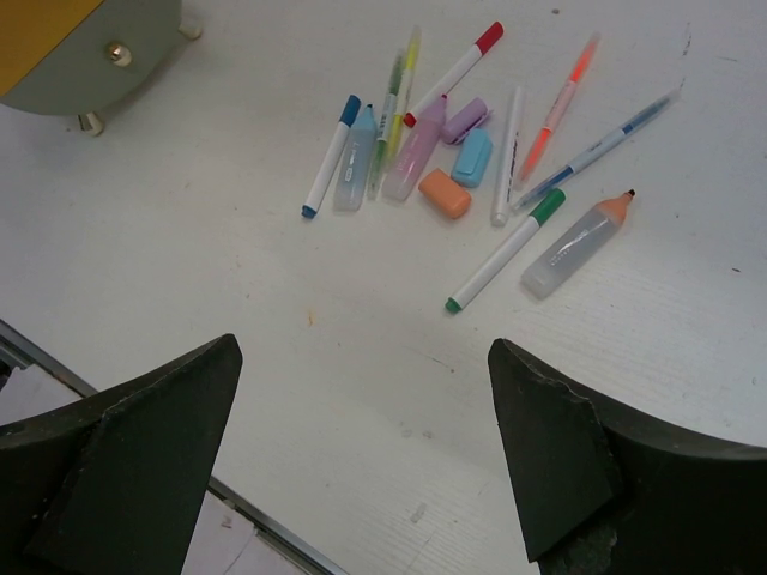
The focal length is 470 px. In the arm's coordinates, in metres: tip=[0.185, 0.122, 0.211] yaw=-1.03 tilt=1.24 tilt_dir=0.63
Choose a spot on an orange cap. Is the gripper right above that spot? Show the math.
Orange cap: at (616, 206)
Going straight down, the gripper lands at: (449, 410)
Gap right in the image ~ 0.127 m
Gap up in the image ~ 0.138 m
Image right, in the arm's axes = (cos(yaw), sin(yaw)) = (cos(-1.03), sin(-1.03)) = (0.515, -0.857)
Image up, in the arm's axes = (-sin(yaw), cos(yaw)) = (0.857, 0.515)
Move = gap right * image right + gap up * image up = 0.127 * (0.515, -0.857) + 0.138 * (0.857, 0.515) = (0.184, -0.038) m
Target = tip + move = (0.185, 0.122) + (0.184, -0.038) = (0.369, 0.084) m
Distance to move = sqrt(0.184**2 + (-0.038)**2) = 0.188 m
Lined up (within 0.02 m)? 0.188 >= 0.02, so no
